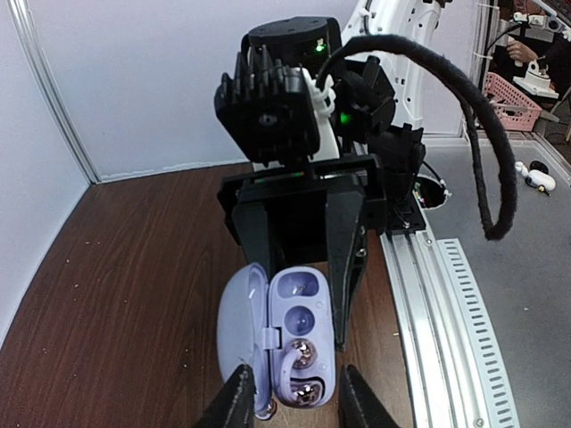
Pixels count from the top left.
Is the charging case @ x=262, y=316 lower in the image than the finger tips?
No

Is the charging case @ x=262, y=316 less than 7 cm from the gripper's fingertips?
Yes

